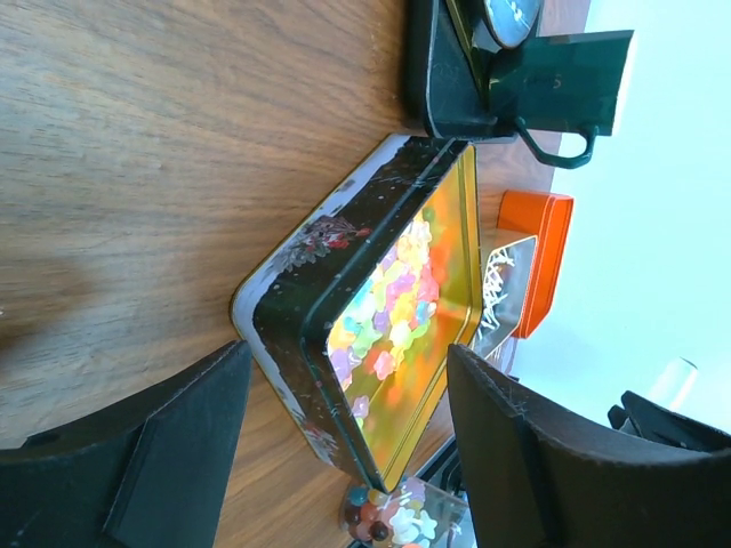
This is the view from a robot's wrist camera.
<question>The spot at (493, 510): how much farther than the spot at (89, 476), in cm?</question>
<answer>About 3.3 cm</answer>
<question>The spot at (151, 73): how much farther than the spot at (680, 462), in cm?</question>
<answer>About 10.8 cm</answer>
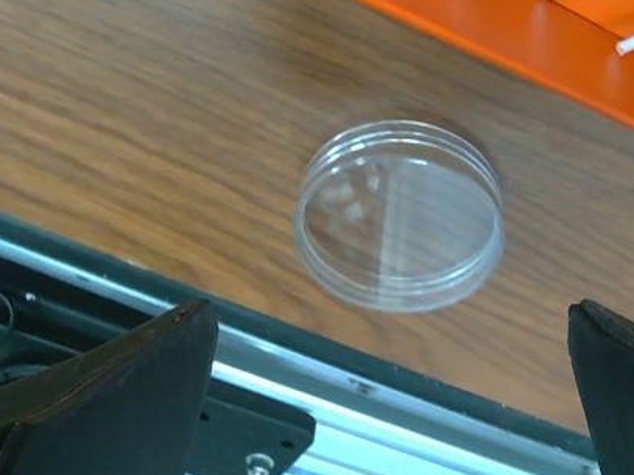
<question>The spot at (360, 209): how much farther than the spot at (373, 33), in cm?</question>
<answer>About 3.9 cm</answer>
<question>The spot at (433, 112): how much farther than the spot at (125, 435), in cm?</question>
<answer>About 6.6 cm</answer>
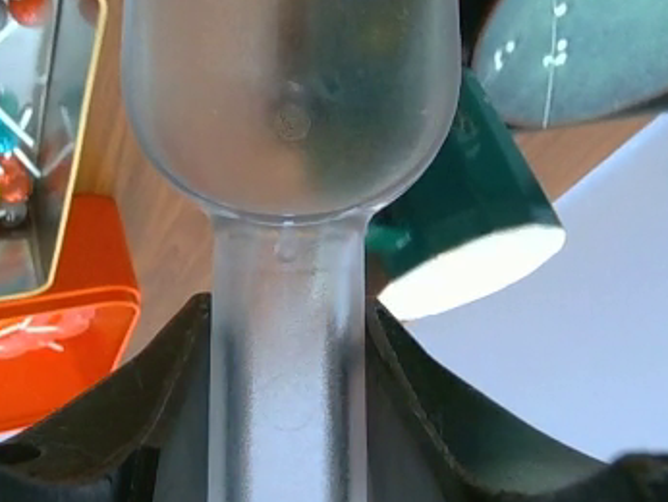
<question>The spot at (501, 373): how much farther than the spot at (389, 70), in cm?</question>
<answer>About 58.7 cm</answer>
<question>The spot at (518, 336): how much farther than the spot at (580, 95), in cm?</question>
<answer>About 26.4 cm</answer>
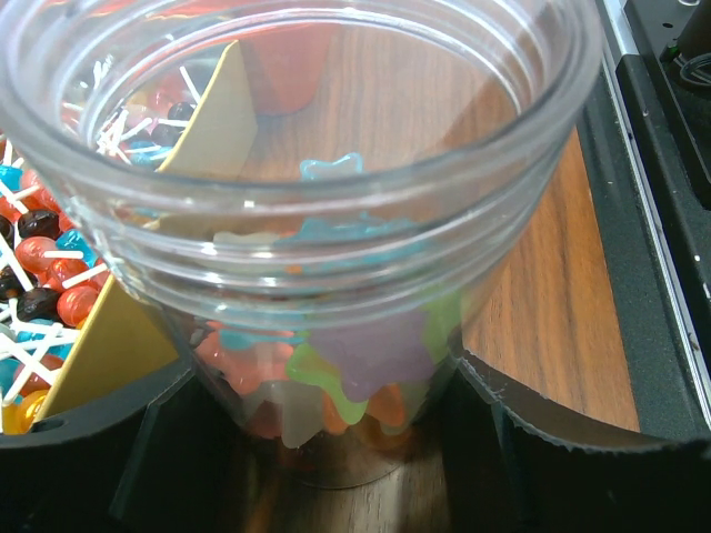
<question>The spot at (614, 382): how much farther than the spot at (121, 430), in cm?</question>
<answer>About 7.8 cm</answer>
